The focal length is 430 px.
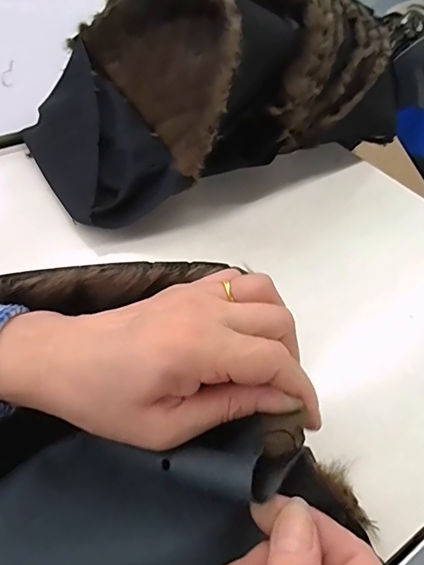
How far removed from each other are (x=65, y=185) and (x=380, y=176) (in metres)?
0.344

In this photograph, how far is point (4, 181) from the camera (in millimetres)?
482

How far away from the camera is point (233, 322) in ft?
0.685

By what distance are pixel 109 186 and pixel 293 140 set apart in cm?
19.1

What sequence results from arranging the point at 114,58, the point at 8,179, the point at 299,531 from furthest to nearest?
the point at 114,58
the point at 8,179
the point at 299,531

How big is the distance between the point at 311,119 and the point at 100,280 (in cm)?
30.0

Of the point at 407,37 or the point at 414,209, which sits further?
the point at 407,37

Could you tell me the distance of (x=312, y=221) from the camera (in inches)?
16.61

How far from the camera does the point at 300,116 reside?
416mm

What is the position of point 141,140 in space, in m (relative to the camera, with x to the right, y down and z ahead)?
(-0.073, -0.147, 0.441)

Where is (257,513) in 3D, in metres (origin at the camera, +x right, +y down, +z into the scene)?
(0.020, 0.099, 0.192)

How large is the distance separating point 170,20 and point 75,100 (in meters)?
0.161

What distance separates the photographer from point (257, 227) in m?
0.413

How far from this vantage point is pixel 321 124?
0.447 metres

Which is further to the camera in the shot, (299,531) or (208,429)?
(208,429)

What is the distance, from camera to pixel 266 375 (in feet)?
0.650

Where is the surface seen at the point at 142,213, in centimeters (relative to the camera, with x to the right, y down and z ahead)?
(-6.5, -6.4, 39.8)

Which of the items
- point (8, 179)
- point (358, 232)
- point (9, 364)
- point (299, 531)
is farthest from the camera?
point (8, 179)

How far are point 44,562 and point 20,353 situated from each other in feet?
0.301

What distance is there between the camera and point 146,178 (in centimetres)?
41.5

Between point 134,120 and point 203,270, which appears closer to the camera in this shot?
point 203,270

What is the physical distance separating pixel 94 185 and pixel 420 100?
0.991 meters

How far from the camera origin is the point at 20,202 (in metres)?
0.505
